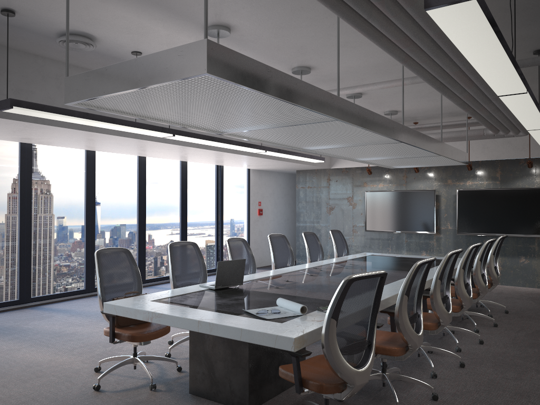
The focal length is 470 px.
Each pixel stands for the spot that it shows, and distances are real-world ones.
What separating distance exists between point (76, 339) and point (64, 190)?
3.23 metres

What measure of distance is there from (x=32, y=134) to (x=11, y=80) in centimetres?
114

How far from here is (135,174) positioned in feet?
29.9

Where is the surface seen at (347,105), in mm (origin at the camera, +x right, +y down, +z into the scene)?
(674, -839, 4055)

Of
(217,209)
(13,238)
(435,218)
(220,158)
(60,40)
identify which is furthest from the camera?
(217,209)

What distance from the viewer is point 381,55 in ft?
18.0

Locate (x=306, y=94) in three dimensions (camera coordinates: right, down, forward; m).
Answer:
(0.27, -0.80, 3.47)

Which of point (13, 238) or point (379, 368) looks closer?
point (379, 368)

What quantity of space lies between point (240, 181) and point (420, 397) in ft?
27.6

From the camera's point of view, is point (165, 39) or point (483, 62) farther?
point (165, 39)

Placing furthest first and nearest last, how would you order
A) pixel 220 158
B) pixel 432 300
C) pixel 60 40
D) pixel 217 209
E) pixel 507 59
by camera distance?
1. pixel 217 209
2. pixel 220 158
3. pixel 60 40
4. pixel 432 300
5. pixel 507 59

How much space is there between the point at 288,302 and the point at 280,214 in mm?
9472

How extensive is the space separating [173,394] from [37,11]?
3.63 metres

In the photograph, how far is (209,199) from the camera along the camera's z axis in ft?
35.6

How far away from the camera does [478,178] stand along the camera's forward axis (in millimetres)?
9697

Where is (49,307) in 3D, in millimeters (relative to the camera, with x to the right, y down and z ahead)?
(-3424, 1636, 7273)

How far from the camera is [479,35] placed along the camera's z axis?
2427 mm

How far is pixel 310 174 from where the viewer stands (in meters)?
12.0

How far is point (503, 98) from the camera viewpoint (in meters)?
3.84

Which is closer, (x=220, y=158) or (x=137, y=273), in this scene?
(x=137, y=273)

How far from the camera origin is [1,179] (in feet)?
23.1

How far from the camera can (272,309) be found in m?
3.71

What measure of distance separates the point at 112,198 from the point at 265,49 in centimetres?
473
